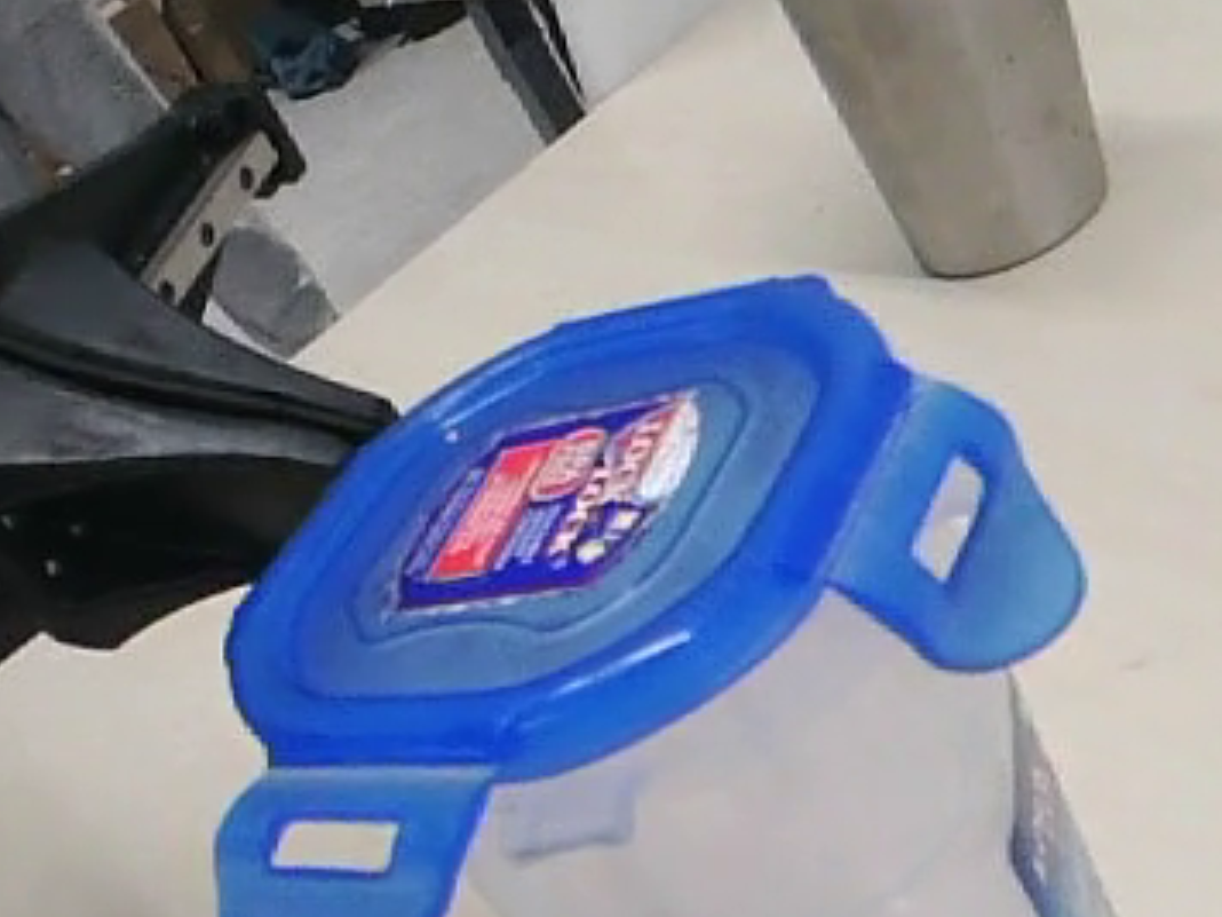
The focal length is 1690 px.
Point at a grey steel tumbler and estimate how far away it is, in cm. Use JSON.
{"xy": [942, 46], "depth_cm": 48.1}
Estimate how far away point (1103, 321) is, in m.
0.487
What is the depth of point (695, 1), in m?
0.817
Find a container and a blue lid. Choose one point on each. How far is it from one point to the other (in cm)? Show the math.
Container: pixel (643, 640), depth ~ 17.4 cm
Blue lid: pixel (581, 537), depth ~ 19.4 cm
Gap in the image plane ~ 1.4 cm
Depth gap = 19.4 - 17.4 = 2.0 cm
Straight-line distance = sqrt(gap in the image plane**2 + depth gap**2) = sqrt(1.4**2 + 2.0**2) = 2.4 cm
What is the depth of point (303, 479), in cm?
25.8
